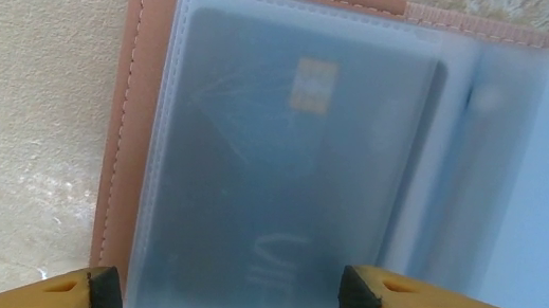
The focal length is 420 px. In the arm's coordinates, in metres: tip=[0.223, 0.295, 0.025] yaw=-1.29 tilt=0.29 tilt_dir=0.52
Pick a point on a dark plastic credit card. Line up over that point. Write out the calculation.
Dark plastic credit card: pixel (282, 170)
Where the gripper would land: (233, 260)
Gap right in the image ≈ 0.012 m
Gap up in the image ≈ 0.024 m
Image right, in the arm's axes = (cos(yaw), sin(yaw)) = (cos(-1.29), sin(-1.29)) = (0.277, -0.961)
Image up, in the arm's axes = (-sin(yaw), cos(yaw)) = (0.961, 0.277)
Move = gap right · image right + gap up · image up = 0.012 · (0.277, -0.961) + 0.024 · (0.961, 0.277) = (0.026, -0.005) m
Goal = tip + move = (0.223, 0.295) + (0.026, -0.005) = (0.249, 0.290) m
Distance to move = √(0.026² + (-0.005)²) = 0.026 m
Already lined up (within 0.02 m)? 0.026 ≥ 0.02, so no
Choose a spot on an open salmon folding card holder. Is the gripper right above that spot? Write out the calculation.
Open salmon folding card holder: pixel (115, 149)
Where the gripper would land: (233, 260)
Gap right in the image ≈ -0.030 m
Gap up in the image ≈ 0.027 m
Image right, in the arm's axes = (cos(yaw), sin(yaw)) = (cos(-1.29), sin(-1.29)) = (0.277, -0.961)
Image up, in the arm's axes = (-sin(yaw), cos(yaw)) = (0.961, 0.277)
Move = gap right · image right + gap up · image up = -0.030 · (0.277, -0.961) + 0.027 · (0.961, 0.277) = (0.018, 0.036) m
Goal = tip + move = (0.223, 0.295) + (0.018, 0.036) = (0.241, 0.331) m
Distance to move = √(0.018² + 0.036²) = 0.040 m
Lined up (within 0.02 m)? 0.040 ≥ 0.02, so no
